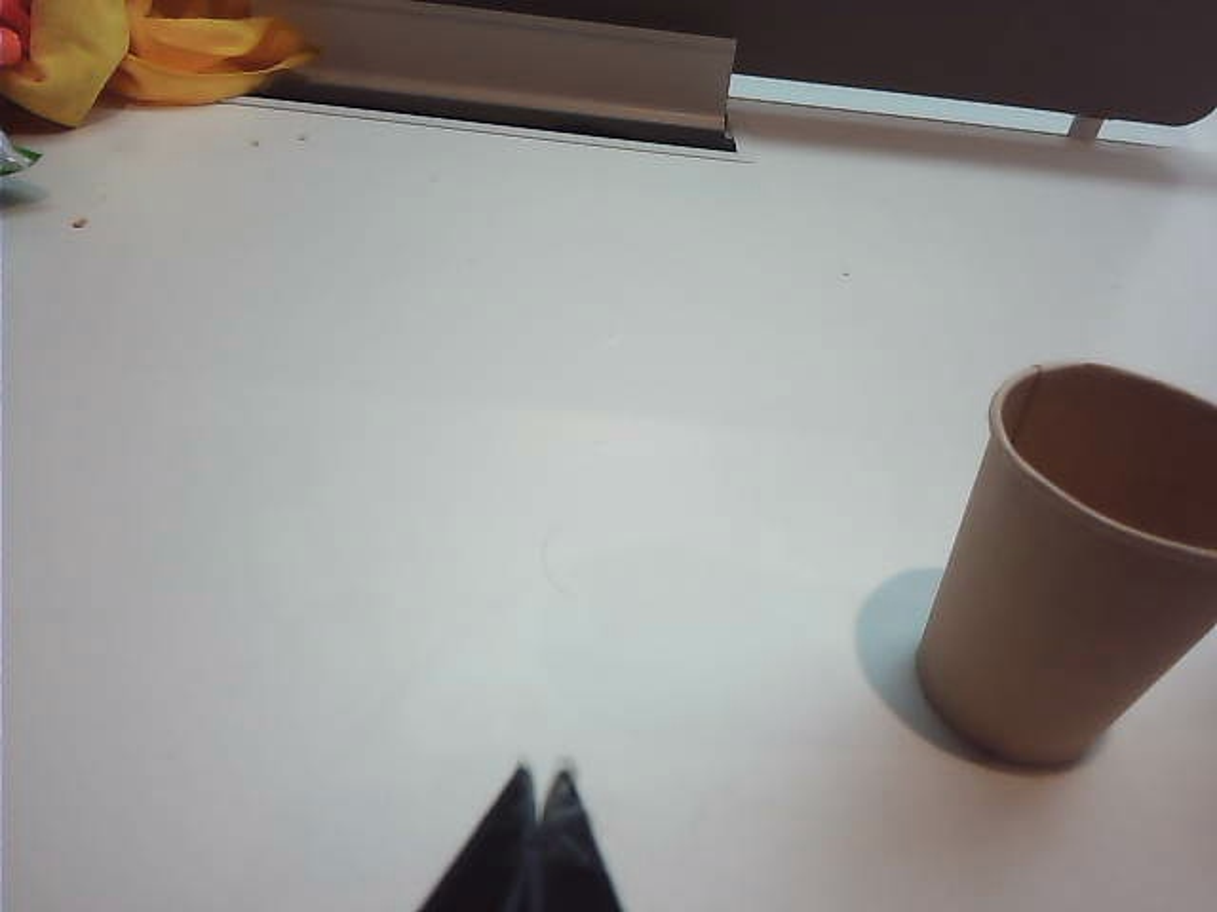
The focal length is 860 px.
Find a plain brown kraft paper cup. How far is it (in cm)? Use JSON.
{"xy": [1077, 567], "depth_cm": 19.3}
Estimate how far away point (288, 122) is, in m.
0.576
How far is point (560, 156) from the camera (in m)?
0.582
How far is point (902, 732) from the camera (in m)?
0.248
